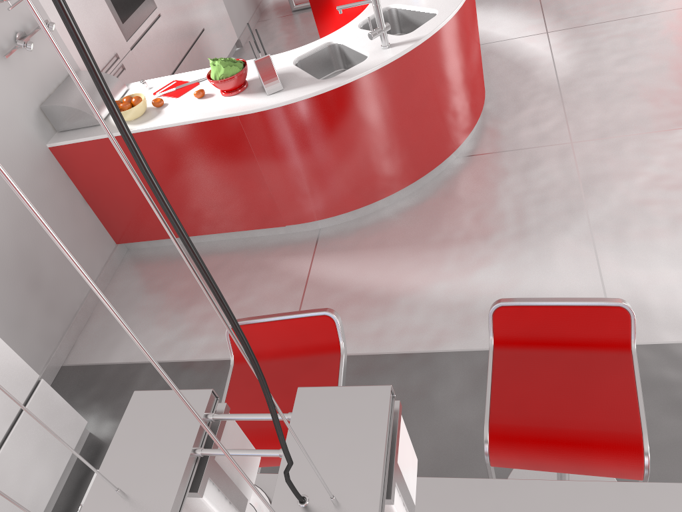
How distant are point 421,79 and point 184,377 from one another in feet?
6.58

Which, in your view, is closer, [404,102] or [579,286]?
[579,286]

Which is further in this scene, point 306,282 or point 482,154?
point 482,154

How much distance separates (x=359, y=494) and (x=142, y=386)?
278 cm

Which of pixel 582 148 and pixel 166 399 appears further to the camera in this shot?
pixel 582 148

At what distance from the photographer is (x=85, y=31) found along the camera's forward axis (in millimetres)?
3775

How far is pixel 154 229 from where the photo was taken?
12.3 feet

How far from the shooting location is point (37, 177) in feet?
10.8

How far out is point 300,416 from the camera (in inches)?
23.3

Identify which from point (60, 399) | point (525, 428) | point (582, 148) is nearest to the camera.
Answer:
point (525, 428)

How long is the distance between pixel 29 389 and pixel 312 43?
2312 mm

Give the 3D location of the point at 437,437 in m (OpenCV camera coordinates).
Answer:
(0.40, 0.74, 2.42)

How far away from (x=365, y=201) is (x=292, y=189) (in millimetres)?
441

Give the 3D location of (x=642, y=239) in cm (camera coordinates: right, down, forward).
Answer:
(147, -8, 288)

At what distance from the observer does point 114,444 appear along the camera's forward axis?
0.63 meters

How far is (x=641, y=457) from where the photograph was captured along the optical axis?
57.5 inches

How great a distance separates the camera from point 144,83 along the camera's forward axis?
3522mm

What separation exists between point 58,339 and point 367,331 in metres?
1.78

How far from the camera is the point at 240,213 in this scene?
353 cm

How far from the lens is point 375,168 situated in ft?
11.0

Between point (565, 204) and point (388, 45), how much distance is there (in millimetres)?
1269

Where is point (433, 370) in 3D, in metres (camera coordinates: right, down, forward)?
(0.41, 0.51, 2.66)

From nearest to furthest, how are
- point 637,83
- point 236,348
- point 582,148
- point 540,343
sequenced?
1. point 540,343
2. point 236,348
3. point 582,148
4. point 637,83
